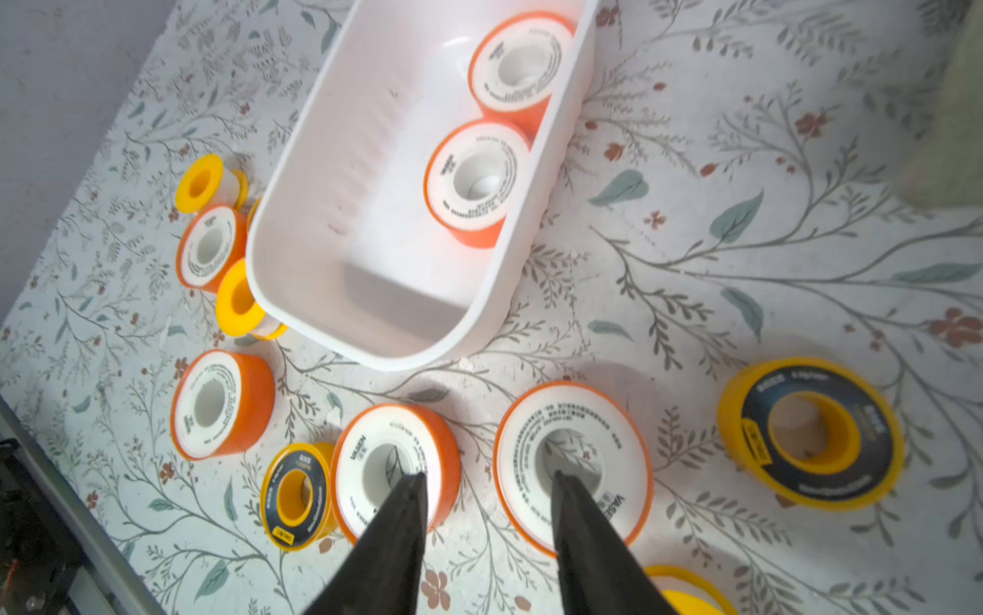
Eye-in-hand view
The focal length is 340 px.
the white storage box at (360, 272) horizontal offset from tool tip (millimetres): left 96
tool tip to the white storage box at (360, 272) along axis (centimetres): 17
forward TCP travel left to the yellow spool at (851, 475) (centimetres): 3
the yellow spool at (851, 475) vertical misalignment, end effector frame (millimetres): down 26
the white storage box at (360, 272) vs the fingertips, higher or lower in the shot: higher
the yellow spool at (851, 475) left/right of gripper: right
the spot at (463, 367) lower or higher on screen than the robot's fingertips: higher
